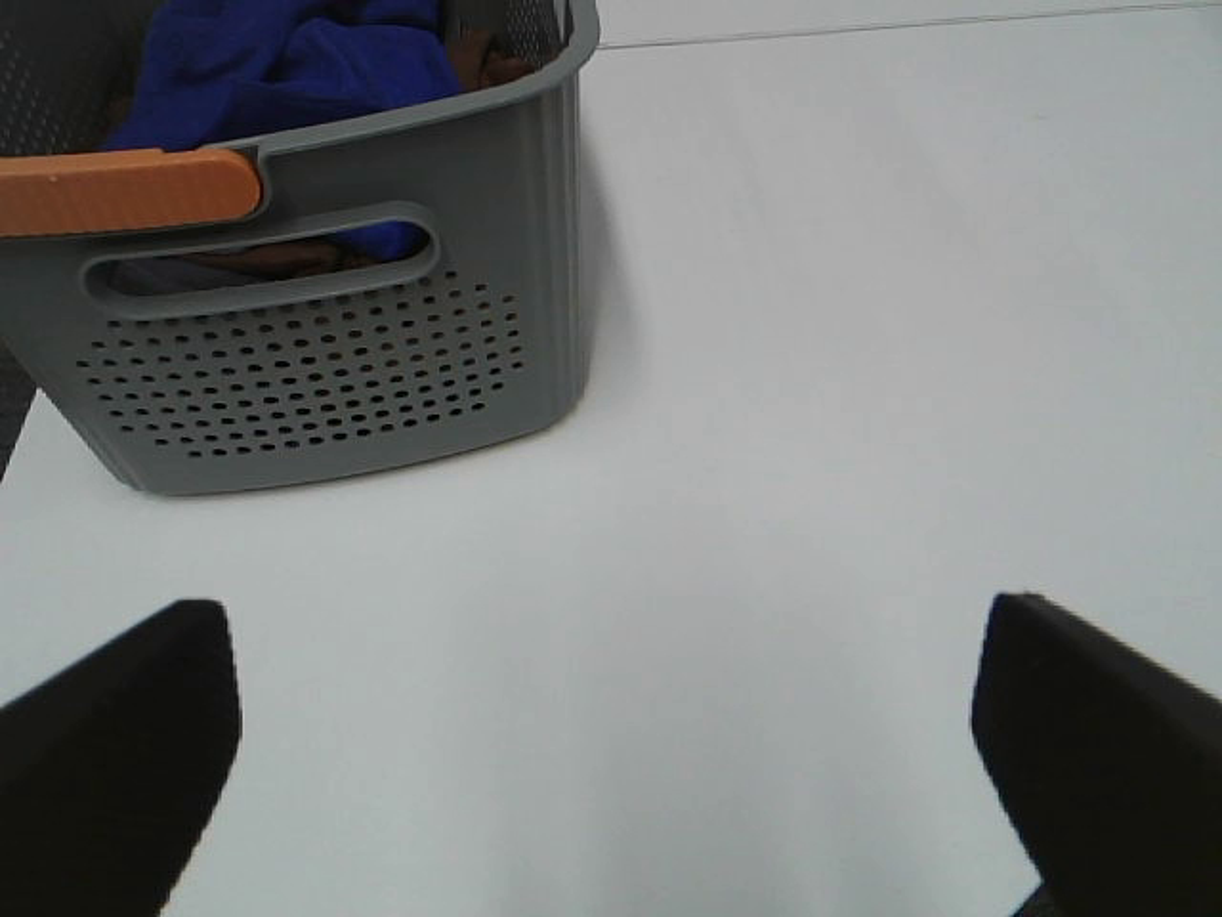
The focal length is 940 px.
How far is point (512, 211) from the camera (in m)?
0.346
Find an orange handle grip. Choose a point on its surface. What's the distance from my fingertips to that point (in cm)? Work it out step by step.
Where the fingertips would meet: pixel (606, 664), depth ≈ 12.1 cm
Orange handle grip: pixel (125, 191), depth ≈ 29.2 cm
Forward = object depth - fingertip depth = 29.2 - 12.1 = 17.1 cm
Right of the fingertips ≈ -14.8 cm
Down from the fingertips ≈ -10.1 cm
Total distance = √(forward² + right² + down²) = √(17.1² + (-14.8)² + (-10.1)²) = 24.8 cm
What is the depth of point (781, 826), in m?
0.343
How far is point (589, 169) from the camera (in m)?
0.599
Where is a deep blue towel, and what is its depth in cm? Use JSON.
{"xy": [287, 69], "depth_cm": 52.4}
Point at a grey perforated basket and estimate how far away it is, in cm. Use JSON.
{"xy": [325, 365], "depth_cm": 38.0}
